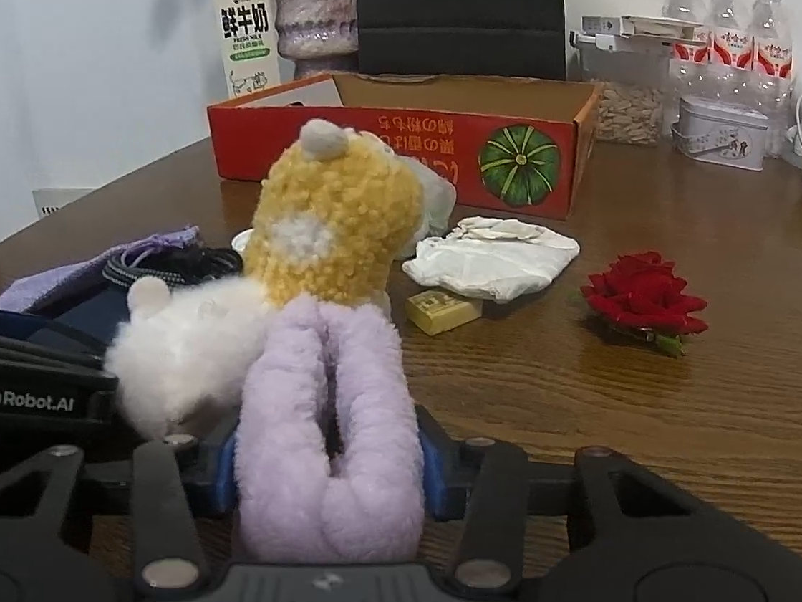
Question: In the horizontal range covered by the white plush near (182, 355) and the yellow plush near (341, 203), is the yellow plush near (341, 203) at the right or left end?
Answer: Right.

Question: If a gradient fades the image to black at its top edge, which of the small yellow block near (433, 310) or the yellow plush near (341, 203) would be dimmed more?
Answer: The yellow plush.

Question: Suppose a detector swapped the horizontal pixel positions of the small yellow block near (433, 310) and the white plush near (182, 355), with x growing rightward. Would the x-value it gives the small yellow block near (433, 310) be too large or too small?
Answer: Too small.

